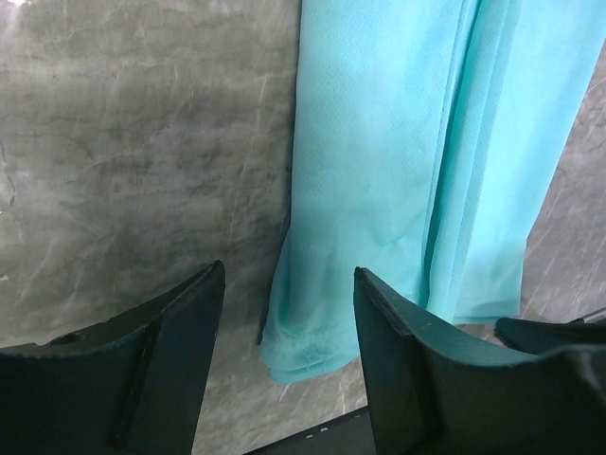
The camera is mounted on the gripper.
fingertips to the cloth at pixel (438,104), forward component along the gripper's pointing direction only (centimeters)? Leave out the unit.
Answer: 7.6
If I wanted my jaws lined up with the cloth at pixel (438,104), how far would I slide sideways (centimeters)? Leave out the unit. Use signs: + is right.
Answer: 7.0
